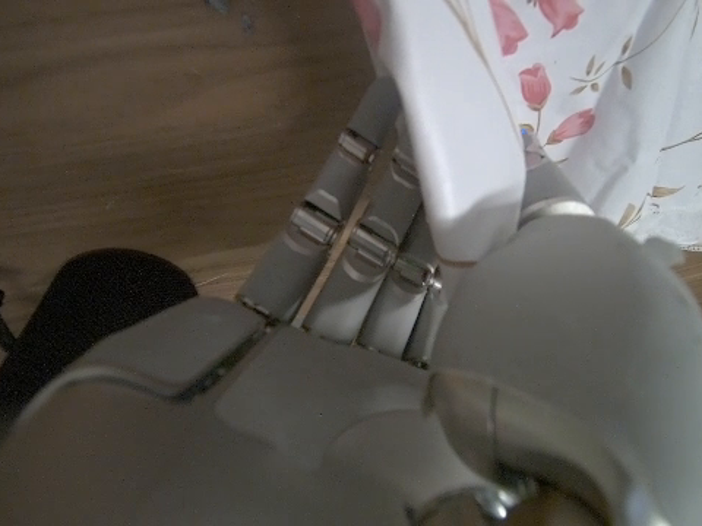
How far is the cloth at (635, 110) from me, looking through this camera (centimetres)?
17.3 cm
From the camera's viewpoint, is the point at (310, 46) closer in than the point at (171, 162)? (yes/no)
Yes
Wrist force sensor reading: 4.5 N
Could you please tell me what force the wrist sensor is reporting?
The wrist force sensor is reporting 4.5 N.
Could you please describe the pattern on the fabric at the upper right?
The fabric has pink flowers with brownish stems and leaves on a white background.
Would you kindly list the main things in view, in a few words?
Robotic hand, white object, patterned fabric, wooden surface, black object
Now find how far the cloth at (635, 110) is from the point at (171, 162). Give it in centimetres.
27.1 cm
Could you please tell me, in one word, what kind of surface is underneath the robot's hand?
Wood
